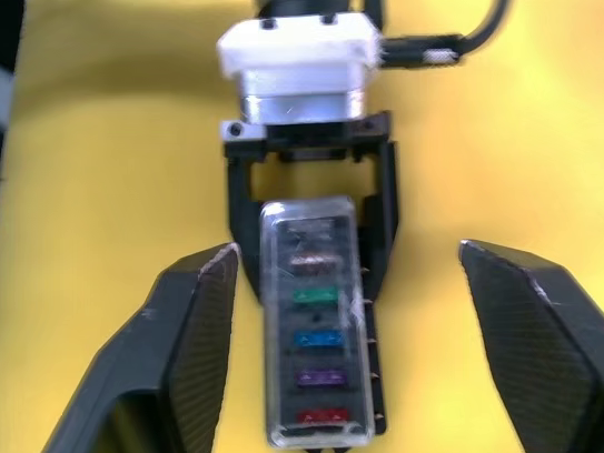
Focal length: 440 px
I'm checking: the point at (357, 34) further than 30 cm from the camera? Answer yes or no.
No.
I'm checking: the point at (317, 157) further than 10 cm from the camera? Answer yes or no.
Yes.
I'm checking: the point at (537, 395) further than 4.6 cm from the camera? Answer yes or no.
Yes.
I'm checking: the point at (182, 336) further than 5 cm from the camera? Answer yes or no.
Yes.
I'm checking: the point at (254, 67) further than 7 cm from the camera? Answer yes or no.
Yes.
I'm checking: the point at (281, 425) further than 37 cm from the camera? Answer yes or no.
No.
